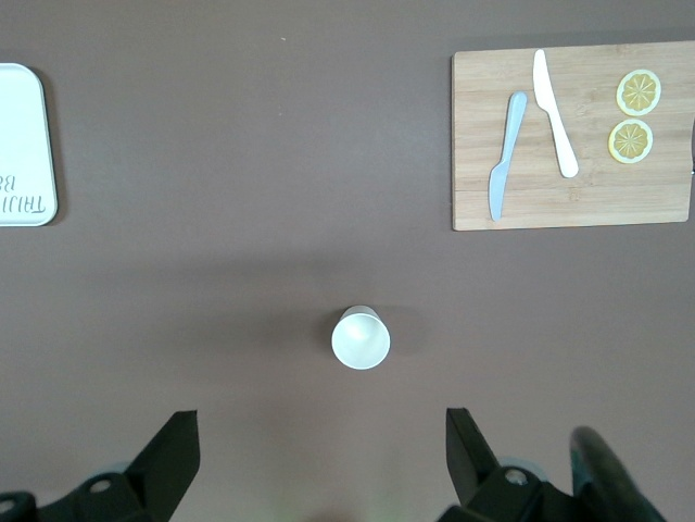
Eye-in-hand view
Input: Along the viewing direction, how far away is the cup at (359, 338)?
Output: 57.4 cm.
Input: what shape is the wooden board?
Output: a rectangle with rounded corners
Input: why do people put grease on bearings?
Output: it cuts friction and wear so the parts turn smoothly and last longer.
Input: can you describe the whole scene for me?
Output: a plain grey surface is seen from above, with a white cup near the middle and a wooden board at the upper right holding two knives and two lemon slices. part of a white tray-like item with dark lettering shows at the left edge. black gripper parts stick in from the bottom.
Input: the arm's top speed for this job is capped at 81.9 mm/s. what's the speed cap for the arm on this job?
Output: 81.9 mm/s
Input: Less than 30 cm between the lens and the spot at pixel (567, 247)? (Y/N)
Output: N.
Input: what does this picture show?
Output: it's an overhead view of a grey tabletop with a few kitchen items on it and a black gripper reaching in from the bottom.
